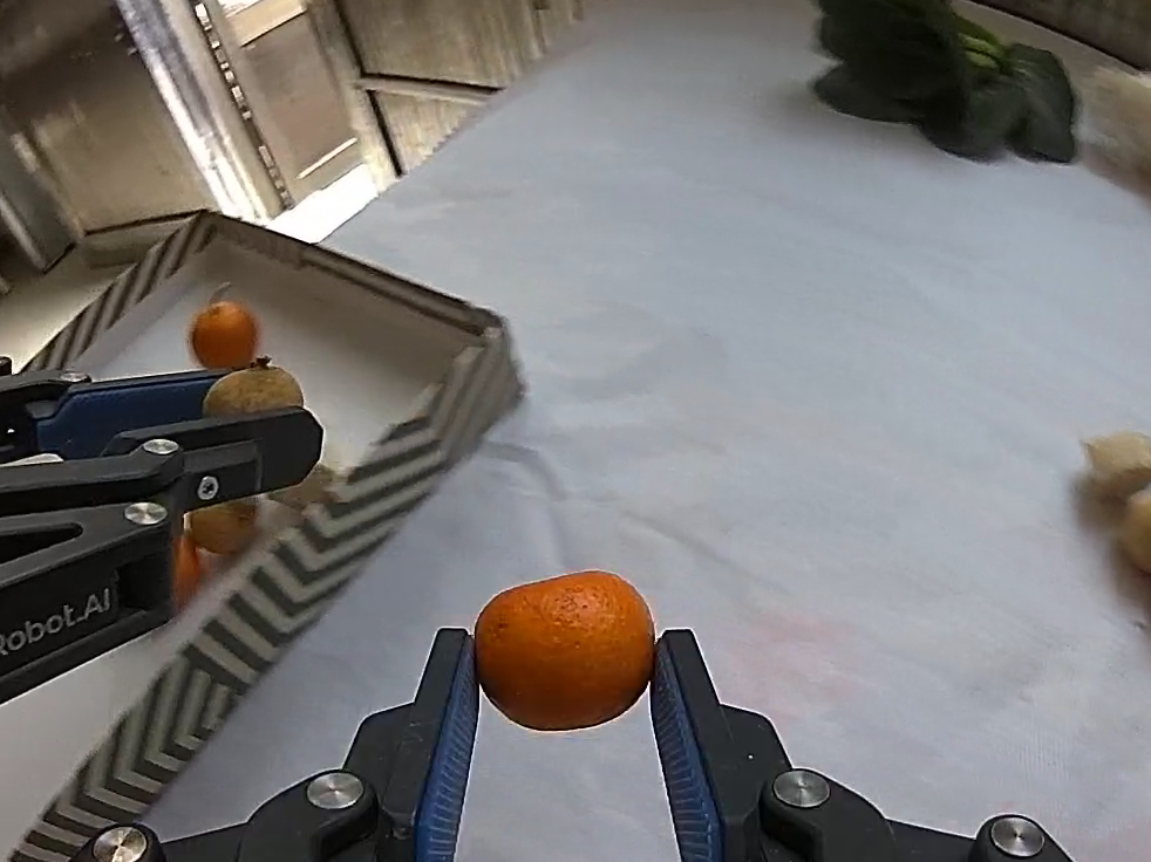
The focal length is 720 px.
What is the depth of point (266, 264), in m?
0.326
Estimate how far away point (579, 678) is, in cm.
11.0
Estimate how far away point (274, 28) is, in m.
1.609
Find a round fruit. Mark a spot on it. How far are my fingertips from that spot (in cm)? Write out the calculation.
Where the fingertips would meet: pixel (558, 667), depth ≈ 12.9 cm
Round fruit: pixel (560, 650), depth ≈ 11.1 cm
Ahead = object depth − fingertip depth = 11.1 − 12.9 = -1.8 cm
Right of the fingertips ≈ 0.0 cm
Down from the fingertips ≈ -0.8 cm
Total distance = √(ahead² + right² + down²) = √((-1.8)² + 0.0² + (-0.8)²) = 2.0 cm
